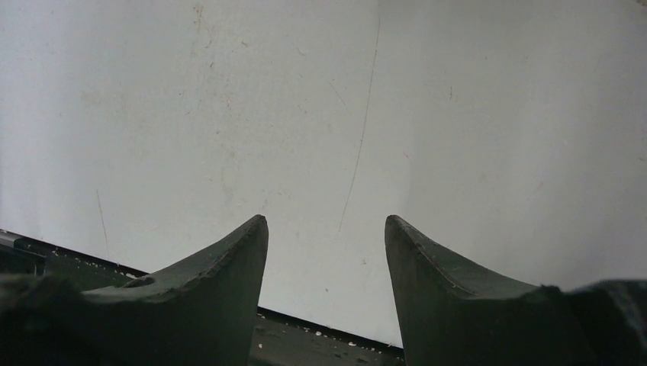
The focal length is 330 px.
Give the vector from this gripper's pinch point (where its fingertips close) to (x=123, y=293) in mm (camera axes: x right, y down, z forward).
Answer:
(-40, 4, -83)

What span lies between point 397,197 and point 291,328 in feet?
0.529

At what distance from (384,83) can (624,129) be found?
0.190 meters

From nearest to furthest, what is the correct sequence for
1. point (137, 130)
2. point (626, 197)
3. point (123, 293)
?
1. point (123, 293)
2. point (626, 197)
3. point (137, 130)

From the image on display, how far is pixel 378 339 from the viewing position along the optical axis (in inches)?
11.95

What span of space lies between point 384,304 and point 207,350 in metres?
0.245

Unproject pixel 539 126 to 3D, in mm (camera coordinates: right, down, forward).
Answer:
(173, -46, 263)

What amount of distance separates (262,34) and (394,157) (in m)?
0.162

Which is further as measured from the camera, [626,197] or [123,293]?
[626,197]

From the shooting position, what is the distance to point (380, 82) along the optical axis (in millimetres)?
282

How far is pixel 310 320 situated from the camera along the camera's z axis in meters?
0.313

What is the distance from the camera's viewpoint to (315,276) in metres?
0.308

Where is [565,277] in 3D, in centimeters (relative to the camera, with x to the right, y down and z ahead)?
(19.9, 7.9, 27.1)

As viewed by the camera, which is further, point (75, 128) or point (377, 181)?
point (75, 128)

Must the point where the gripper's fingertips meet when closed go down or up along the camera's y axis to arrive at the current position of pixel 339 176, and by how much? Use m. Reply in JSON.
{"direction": "up", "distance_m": 0.024}

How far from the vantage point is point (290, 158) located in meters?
0.302

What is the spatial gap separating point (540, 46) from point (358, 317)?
0.277 metres

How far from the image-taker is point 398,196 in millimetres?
288

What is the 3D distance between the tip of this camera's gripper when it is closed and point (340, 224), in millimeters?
152

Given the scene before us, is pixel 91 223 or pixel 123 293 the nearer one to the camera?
pixel 123 293

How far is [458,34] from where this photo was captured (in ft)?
0.878

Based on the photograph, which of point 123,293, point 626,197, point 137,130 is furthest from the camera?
point 137,130

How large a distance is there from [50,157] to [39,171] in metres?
0.022

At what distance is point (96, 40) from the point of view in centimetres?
32.5

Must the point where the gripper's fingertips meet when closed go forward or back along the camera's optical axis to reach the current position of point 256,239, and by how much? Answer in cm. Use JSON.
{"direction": "back", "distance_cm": 2.1}

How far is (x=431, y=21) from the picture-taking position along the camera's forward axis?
270 millimetres

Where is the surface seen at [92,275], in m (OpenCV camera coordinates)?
(-0.252, 0.099, 0.349)
